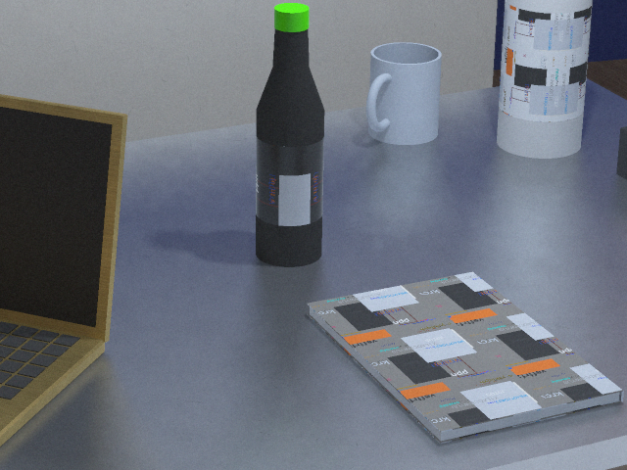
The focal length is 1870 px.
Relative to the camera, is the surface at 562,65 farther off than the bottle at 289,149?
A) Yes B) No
A) Yes
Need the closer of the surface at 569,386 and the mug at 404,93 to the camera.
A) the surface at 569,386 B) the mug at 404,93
A) the surface at 569,386
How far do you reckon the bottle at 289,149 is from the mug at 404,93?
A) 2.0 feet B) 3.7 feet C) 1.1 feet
C) 1.1 feet
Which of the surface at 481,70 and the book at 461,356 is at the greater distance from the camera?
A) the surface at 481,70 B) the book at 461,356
A) the surface at 481,70
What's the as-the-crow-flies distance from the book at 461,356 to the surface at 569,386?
0.3 feet
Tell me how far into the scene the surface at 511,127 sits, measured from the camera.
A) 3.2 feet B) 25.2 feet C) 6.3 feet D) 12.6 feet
C) 6.3 feet
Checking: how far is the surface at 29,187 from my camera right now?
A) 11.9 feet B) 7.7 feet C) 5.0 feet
C) 5.0 feet
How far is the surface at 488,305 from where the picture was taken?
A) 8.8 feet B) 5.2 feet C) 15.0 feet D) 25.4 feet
B) 5.2 feet
